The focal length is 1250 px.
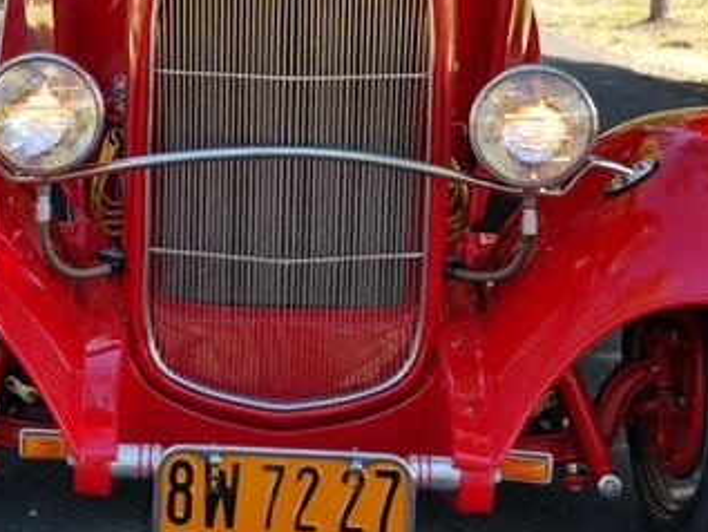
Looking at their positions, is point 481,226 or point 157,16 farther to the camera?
point 481,226

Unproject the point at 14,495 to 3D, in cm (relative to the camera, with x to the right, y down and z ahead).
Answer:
(-89, 60, 330)

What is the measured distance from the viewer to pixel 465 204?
10.7 feet

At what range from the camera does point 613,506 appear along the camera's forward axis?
344cm

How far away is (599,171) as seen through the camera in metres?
3.14

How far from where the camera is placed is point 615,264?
9.26 ft

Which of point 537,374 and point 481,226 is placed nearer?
point 537,374

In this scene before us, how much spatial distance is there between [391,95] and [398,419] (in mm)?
732

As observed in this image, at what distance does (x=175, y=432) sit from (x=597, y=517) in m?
1.18

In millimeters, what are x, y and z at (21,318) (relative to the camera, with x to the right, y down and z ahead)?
(-740, 118, 2757)

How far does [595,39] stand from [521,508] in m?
12.2

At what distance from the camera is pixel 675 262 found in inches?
109

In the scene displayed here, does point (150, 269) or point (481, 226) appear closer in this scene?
point (150, 269)

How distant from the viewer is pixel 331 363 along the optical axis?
2.87 metres

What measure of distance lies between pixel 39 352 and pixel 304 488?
0.66 meters

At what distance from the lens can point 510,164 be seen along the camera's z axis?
8.99ft

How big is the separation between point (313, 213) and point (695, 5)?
16.5m

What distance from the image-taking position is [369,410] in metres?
2.89

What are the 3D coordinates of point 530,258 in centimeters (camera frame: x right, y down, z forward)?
(41, -2, 301)

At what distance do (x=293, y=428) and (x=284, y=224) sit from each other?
0.46 m

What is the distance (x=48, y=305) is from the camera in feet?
9.32
